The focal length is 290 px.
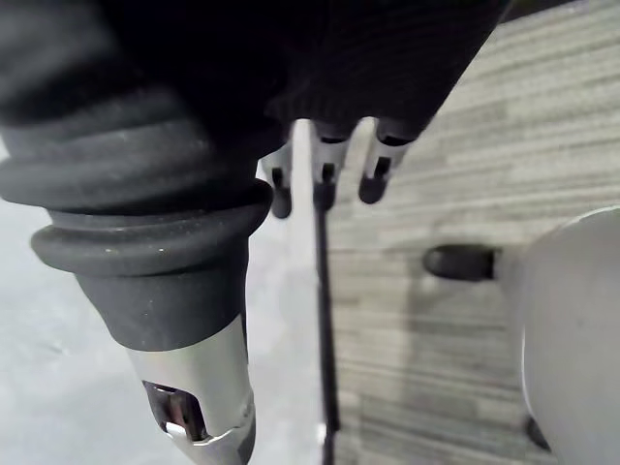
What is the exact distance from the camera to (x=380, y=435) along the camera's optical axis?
0.589m

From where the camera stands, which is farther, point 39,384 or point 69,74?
point 39,384

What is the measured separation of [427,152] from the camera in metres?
0.546

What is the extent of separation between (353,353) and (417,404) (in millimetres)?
149

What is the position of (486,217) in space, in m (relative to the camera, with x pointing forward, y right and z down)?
(0.496, 0.314, -0.041)

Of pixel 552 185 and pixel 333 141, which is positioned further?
pixel 552 185

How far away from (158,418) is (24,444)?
27.3 cm

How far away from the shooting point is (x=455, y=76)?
0.076 meters

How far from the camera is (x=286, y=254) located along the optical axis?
0.539 meters

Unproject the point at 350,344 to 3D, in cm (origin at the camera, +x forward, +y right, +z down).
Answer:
(62.4, 10.2, 22.3)

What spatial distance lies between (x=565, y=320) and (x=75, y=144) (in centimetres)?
16.3

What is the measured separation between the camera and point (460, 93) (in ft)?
1.709

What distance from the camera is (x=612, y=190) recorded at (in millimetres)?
415

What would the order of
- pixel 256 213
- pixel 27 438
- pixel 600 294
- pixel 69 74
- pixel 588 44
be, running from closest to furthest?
1. pixel 69 74
2. pixel 256 213
3. pixel 600 294
4. pixel 27 438
5. pixel 588 44

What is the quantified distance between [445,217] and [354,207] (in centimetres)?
17.9

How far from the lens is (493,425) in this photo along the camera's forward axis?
0.485 metres

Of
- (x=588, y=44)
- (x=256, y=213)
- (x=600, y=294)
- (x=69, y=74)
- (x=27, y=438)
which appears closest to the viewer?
(x=69, y=74)

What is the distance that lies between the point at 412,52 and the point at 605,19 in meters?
0.637

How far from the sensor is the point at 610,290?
102 mm

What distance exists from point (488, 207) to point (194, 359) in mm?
557

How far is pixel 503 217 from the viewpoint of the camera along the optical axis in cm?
48.4

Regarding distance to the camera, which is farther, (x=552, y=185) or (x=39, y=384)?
(x=552, y=185)

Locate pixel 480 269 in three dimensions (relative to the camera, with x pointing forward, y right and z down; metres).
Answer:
(0.495, 0.302, 0.049)
